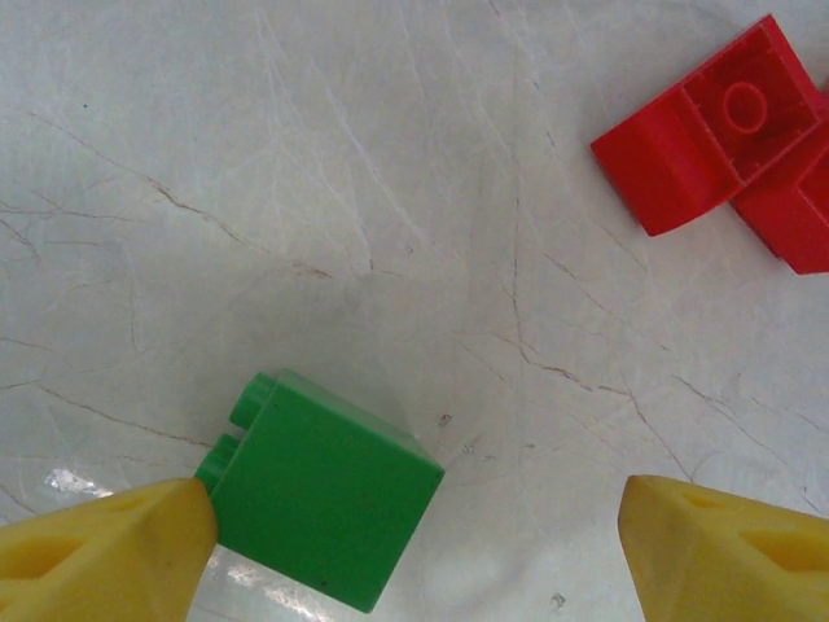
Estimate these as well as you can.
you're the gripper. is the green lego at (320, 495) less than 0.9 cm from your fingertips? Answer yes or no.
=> No.
